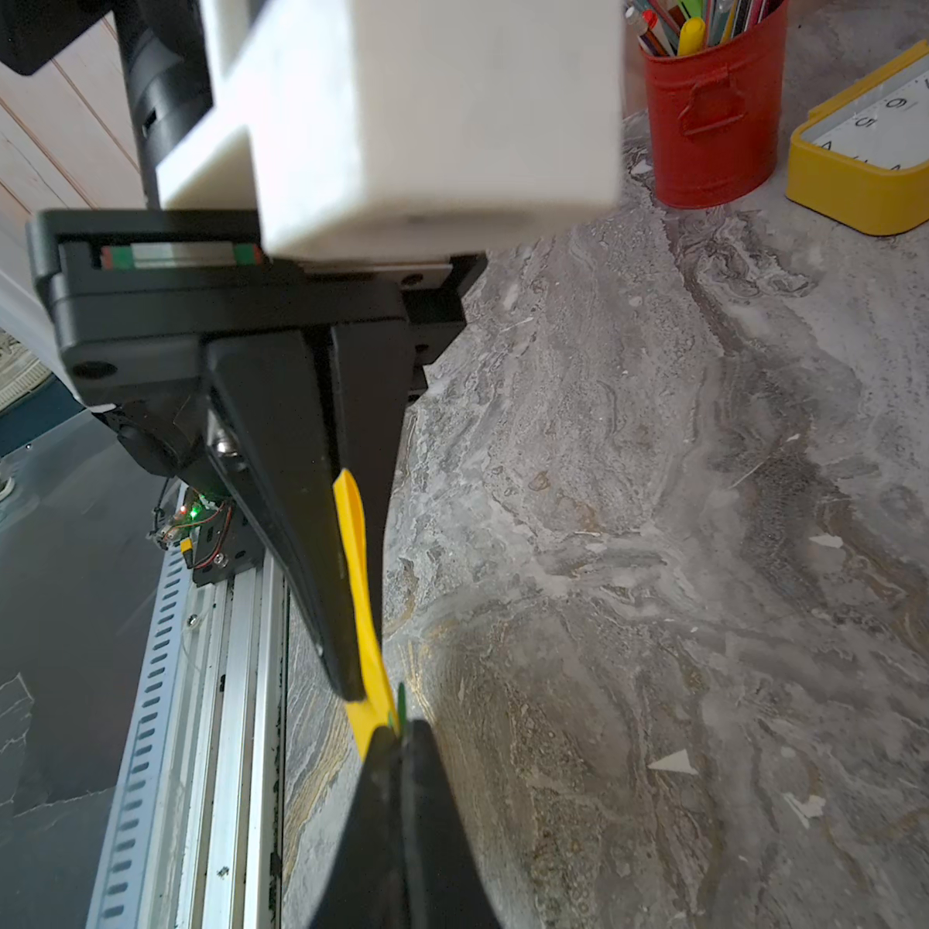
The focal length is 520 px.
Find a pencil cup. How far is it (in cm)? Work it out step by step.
Pixel: (711, 91)
Opposite edges: (647, 100), (780, 107)
Apparent size = √((780 - 647)² + (107 - 100)²) = 133 px
Actual size ≈ 9.6 cm
Depth = focal length × actual size / apparent size = 520 × 9.6 / 133 = 37.5 cm
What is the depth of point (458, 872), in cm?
6.2
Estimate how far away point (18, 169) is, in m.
0.594
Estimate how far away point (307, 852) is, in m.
0.300
